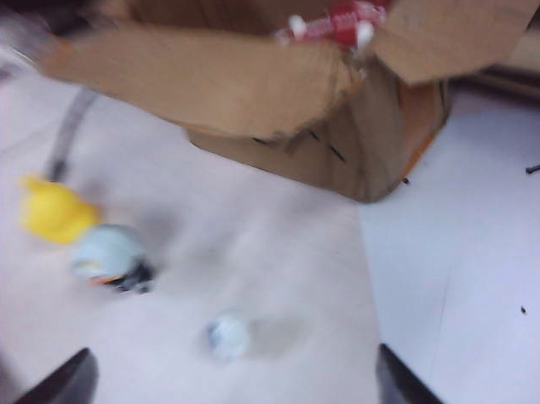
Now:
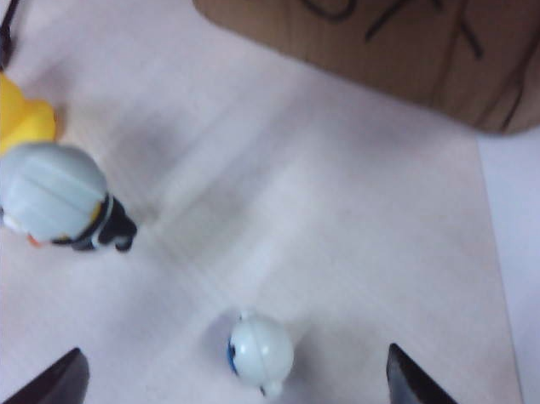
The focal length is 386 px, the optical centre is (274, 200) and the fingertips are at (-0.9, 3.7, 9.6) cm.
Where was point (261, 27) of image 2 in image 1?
[230, 151]
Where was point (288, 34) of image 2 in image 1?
[246, 154]
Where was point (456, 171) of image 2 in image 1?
[345, 224]
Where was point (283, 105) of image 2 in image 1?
[243, 195]
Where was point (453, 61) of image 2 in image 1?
[333, 165]
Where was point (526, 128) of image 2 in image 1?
[382, 197]
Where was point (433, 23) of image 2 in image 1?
[318, 147]
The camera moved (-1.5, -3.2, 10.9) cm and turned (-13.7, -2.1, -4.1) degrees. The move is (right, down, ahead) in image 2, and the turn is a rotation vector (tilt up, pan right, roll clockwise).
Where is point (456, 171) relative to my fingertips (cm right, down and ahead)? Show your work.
Same point in image 1: (345, 224)
Lens distortion: small
With the camera's turn undone = (345, 224) rotated by (13.7, 2.1, 4.1) degrees = (362, 137)
Parallax in x = 362 - 456 = -94 px
Pixels from centre = 362 - 274 = 88 px
Depth = (focal length · move right - pixels from centre · move ahead) / parallax = (386 · (-1.5) - 88 · 10.9) / (-94) = (-579 - 959.2) / (-94) = -1538.2 / (-94) = 16.4 cm
Right of the camera = (x - centre x) · depth / focal length = (456 - 274) · 16.4 / 386 = 7.7 cm
Down from the camera = (y - centre y) · depth / focal length = (171 - 200) · 16.4 / 386 = -1.2 cm
Offset = (right, down, depth) - fingertips = (7.7, -1.2, 16.4) - (-0.9, 3.7, 9.6) = (8.6, -4.9, 6.8) cm
Would the fingertips close on that exact spot? no
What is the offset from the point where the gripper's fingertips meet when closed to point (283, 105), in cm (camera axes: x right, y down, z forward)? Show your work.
Same point in image 1: (243, 195)
Lens distortion: small
With the camera's turn undone = (243, 195) rotated by (13.7, 2.1, 4.1) degrees = (260, 99)
Parallax in x = 260 - 283 = -23 px
Pixels from centre = 260 - 274 = -14 px
Depth = (focal length · move right - pixels from centre · move ahead) / parallax = (386 · (-1.5) - (-14) · 10.9) / (-23) = (-579 - (-152.6)) / (-23) = -426.4 / (-23) = 18.5 cm
Right of the camera = (x - centre x) · depth / focal length = (283 - 274) · 18.5 / 386 = 0.4 cm
Down from the camera = (y - centre y) · depth / focal length = (105 - 200) · 18.5 / 386 = -4.6 cm
Offset = (right, down, depth) - fingertips = (0.4, -4.6, 18.5) - (-0.9, 3.7, 9.6) = (1.3, -8.3, 8.9) cm
Would the fingertips close on that exact spot? no
